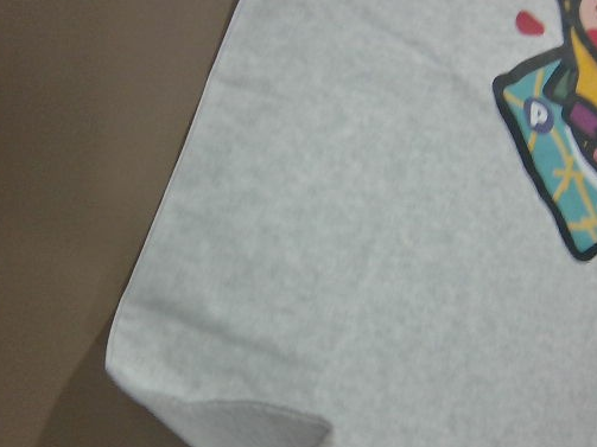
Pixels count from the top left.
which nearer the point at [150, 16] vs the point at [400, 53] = the point at [150, 16]
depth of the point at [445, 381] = 330 mm
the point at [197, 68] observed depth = 292 mm
